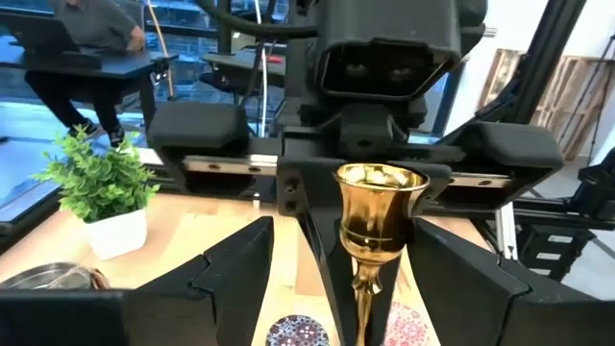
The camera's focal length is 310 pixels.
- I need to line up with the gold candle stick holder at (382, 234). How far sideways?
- 1.5 cm to the right
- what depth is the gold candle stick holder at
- 10.9 cm
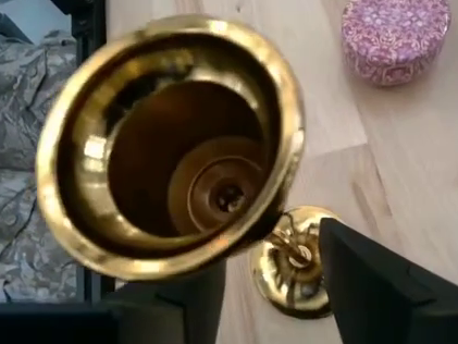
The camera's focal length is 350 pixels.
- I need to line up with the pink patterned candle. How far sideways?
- 7.8 cm to the right
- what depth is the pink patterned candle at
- 20.3 cm
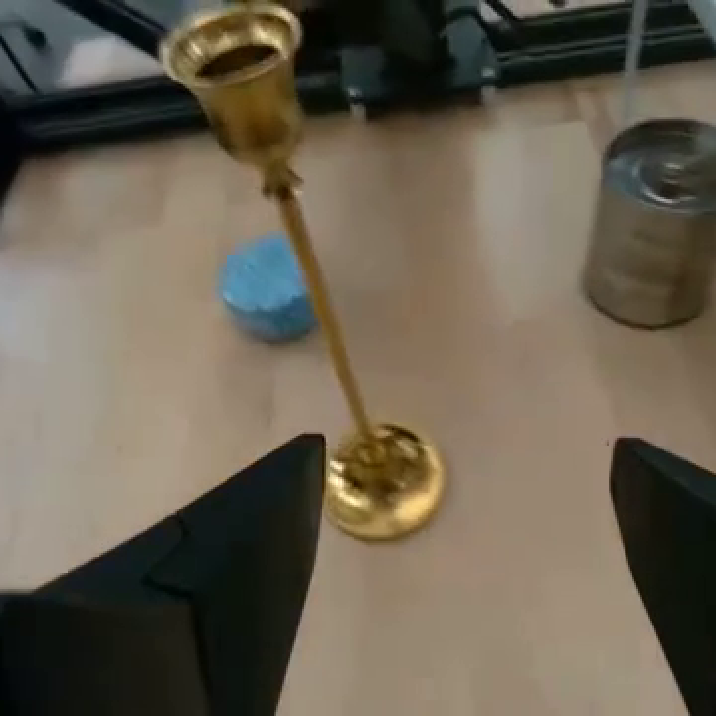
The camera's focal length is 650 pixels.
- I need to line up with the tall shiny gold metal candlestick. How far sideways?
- 5.3 cm to the left
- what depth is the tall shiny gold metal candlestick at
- 14.6 cm
